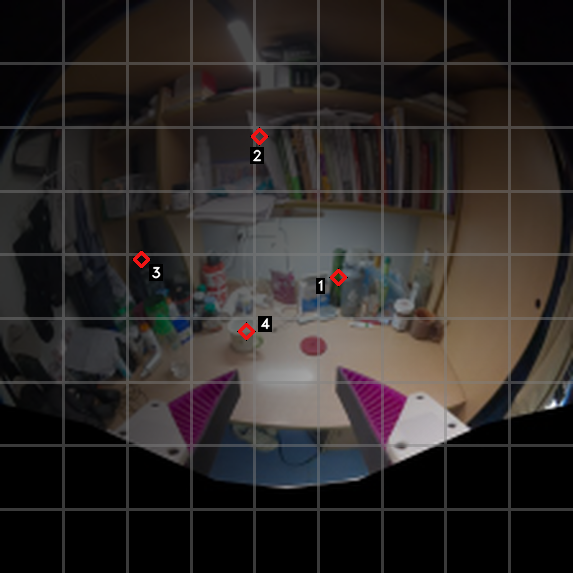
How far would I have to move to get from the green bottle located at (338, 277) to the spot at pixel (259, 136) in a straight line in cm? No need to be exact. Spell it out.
sixty-one centimetres
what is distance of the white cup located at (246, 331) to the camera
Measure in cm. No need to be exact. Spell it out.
seventy-four centimetres
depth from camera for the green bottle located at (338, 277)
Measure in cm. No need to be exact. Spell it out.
ninety centimetres
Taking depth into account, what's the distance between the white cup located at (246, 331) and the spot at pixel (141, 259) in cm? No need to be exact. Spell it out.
fifty-five centimetres
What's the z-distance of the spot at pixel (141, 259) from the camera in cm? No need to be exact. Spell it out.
eighty centimetres
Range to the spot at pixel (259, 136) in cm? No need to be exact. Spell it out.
fifty-five centimetres
